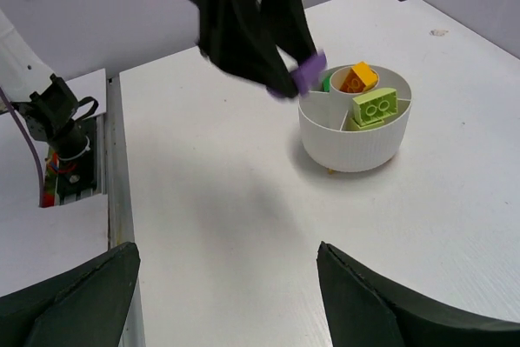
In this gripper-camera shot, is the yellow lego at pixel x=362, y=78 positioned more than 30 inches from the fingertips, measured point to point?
No.
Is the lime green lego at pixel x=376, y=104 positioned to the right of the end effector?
Yes.
